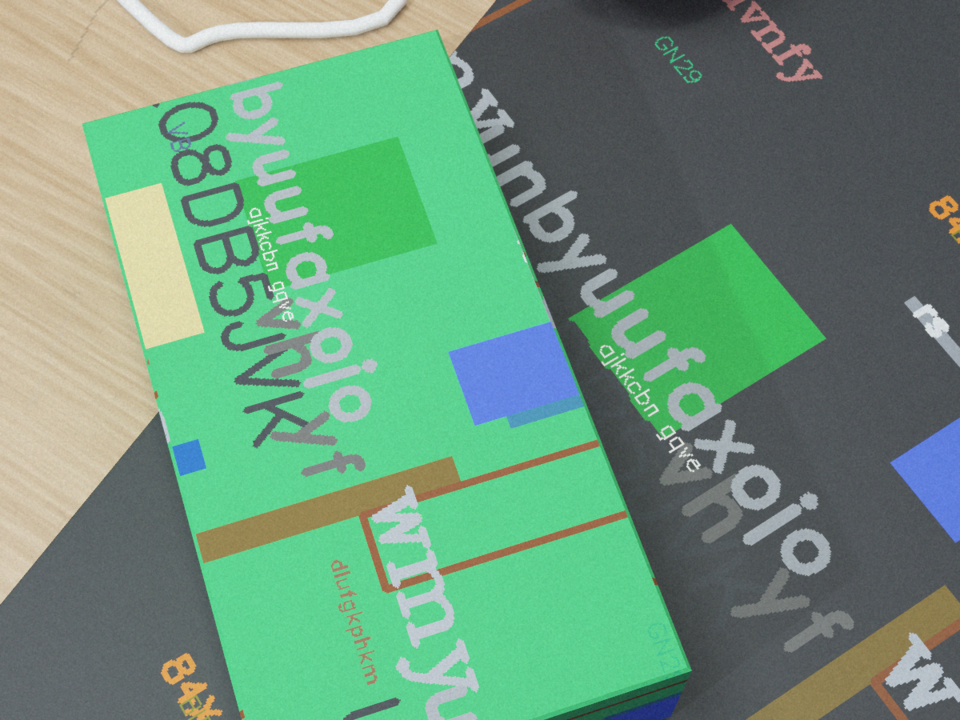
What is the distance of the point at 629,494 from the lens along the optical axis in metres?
0.389

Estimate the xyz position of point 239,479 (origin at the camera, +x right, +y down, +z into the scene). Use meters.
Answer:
(-0.052, 0.026, 0.346)

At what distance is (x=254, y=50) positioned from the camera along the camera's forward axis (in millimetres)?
446

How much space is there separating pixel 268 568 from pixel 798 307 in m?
0.156

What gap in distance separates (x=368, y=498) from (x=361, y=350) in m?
0.035

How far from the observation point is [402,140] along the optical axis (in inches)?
15.15

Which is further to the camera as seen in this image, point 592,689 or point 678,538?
point 678,538

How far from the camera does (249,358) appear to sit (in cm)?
35.9

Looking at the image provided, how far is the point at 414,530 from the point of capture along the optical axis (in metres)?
0.342

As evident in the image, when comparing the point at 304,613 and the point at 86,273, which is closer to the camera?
the point at 304,613

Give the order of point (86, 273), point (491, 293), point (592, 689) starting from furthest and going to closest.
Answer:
point (86, 273)
point (491, 293)
point (592, 689)

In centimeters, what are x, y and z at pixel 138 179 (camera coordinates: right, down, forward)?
(-8.0, -4.2, 38.0)

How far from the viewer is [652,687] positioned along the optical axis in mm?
331

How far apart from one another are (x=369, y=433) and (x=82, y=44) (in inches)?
6.47

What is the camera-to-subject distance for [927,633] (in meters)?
0.374

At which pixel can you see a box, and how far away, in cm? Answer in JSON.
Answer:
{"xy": [375, 406], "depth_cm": 35.4}

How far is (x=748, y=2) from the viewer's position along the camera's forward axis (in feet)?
1.490

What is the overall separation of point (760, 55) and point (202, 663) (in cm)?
22.2
